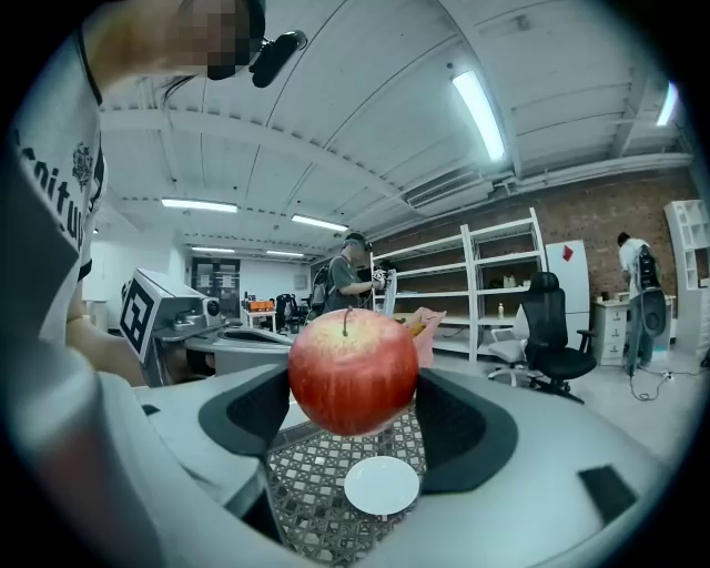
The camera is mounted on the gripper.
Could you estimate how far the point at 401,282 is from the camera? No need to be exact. 3.3 m
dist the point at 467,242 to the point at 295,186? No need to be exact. 2.5 m
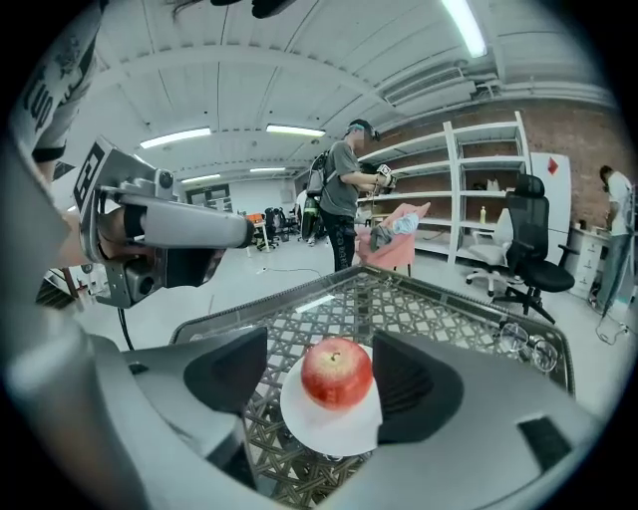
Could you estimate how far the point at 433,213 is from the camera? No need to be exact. 2.1 m
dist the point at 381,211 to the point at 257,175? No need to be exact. 4.0 m
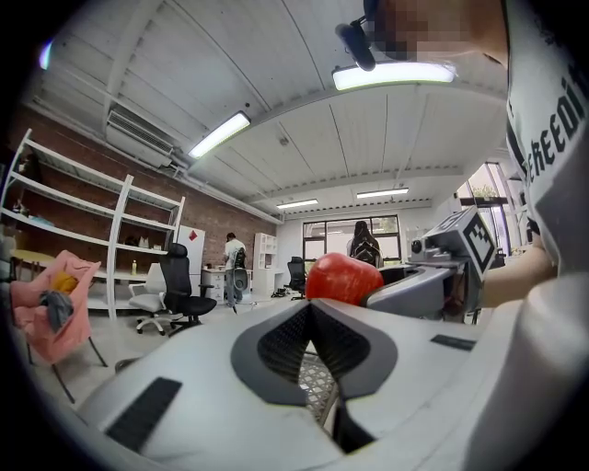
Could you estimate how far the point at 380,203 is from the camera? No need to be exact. 3.6 m
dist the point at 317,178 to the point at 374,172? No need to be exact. 1.1 m
